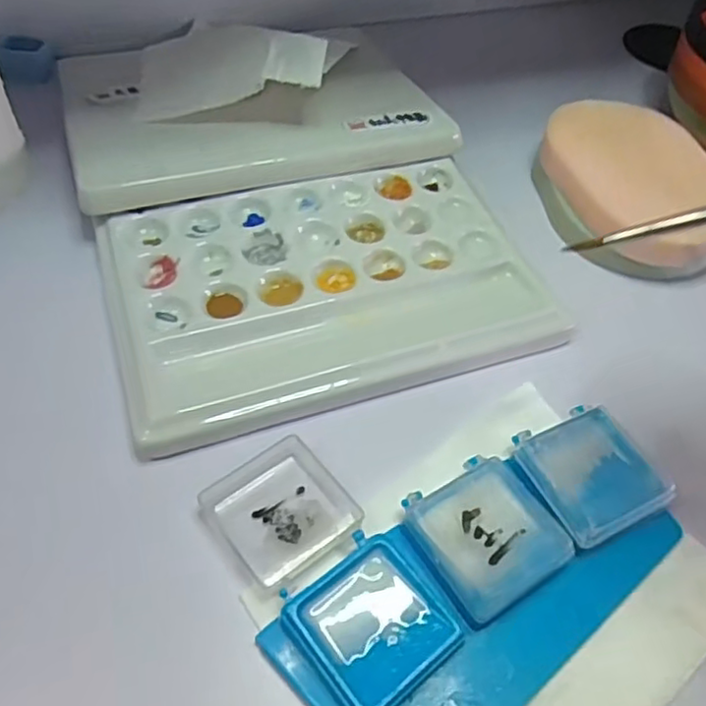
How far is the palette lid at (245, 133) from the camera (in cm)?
34.2
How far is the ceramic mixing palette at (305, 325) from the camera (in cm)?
28.4
